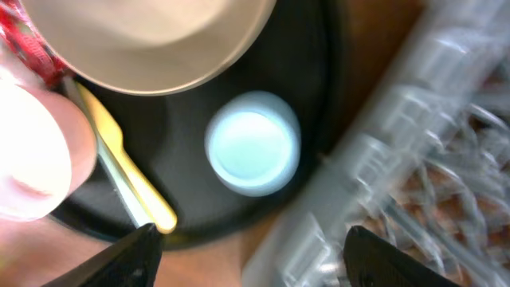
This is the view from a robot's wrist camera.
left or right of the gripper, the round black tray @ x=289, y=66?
Right

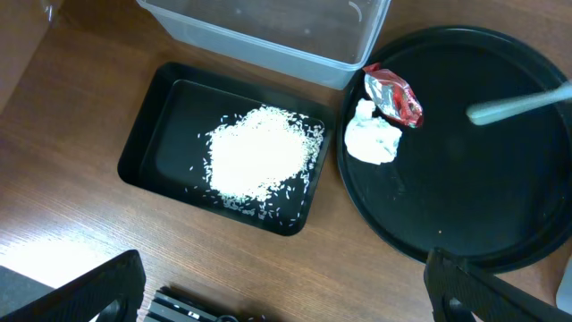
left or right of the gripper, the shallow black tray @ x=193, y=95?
Left

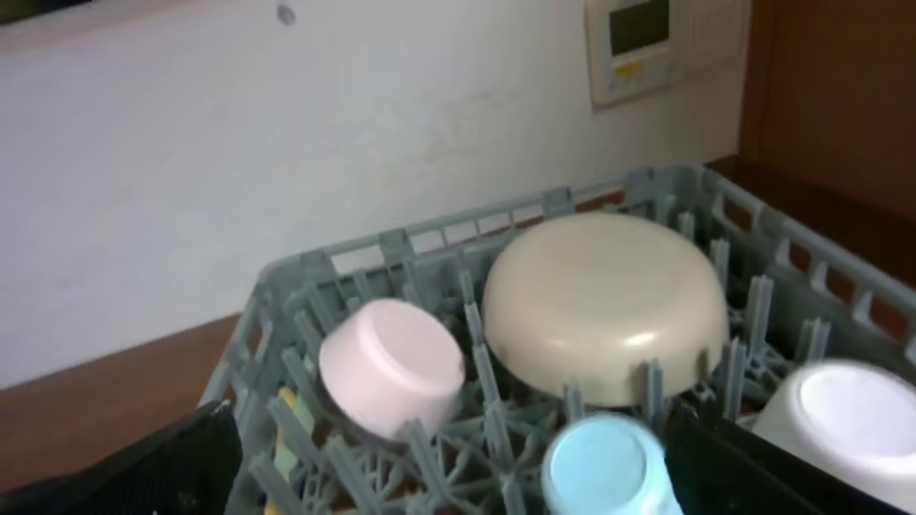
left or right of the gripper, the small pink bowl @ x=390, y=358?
Left

